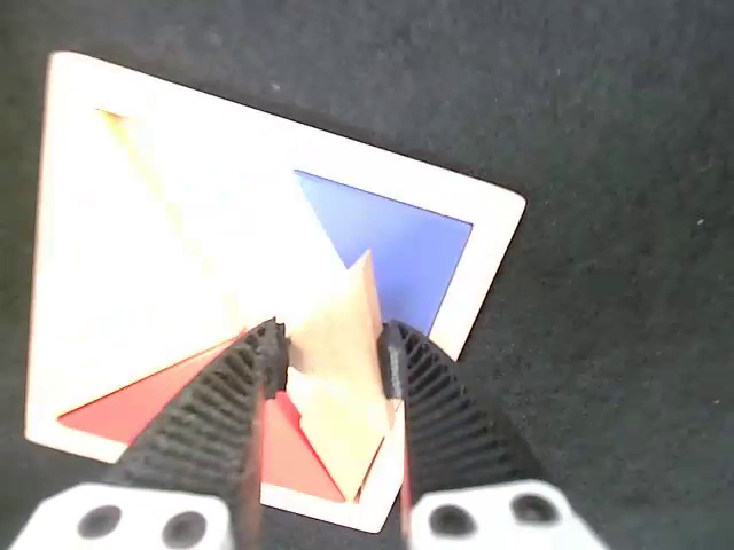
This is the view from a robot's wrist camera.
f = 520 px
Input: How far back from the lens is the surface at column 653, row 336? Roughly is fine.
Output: Looks like 15 cm.
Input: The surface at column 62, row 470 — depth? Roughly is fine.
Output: Maybe 19 cm.
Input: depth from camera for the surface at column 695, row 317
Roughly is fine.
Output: Maybe 15 cm.
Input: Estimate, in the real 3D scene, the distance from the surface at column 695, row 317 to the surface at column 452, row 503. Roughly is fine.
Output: Straight line: 11 cm.
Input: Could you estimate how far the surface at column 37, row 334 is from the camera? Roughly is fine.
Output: Roughly 16 cm from the viewpoint.
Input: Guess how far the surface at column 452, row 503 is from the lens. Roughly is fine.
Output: I'd say 8 cm.
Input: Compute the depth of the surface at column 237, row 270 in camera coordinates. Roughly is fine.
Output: I'd estimate 15 cm.
